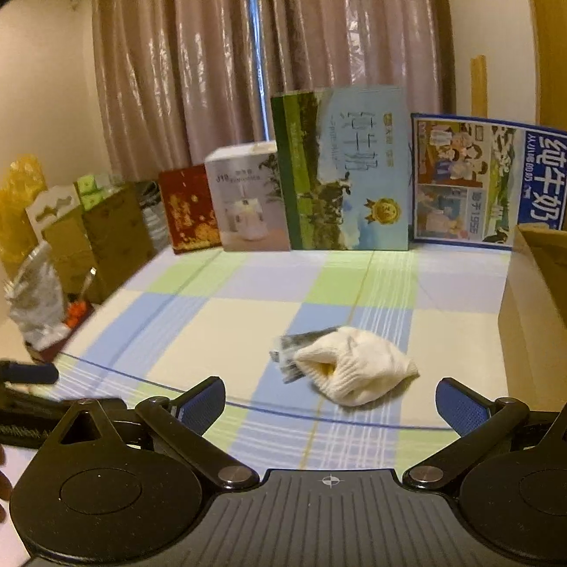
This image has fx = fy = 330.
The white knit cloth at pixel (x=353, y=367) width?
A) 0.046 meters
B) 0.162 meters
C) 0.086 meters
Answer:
C) 0.086 meters
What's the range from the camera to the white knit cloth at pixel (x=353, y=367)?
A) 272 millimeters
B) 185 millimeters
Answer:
A) 272 millimeters
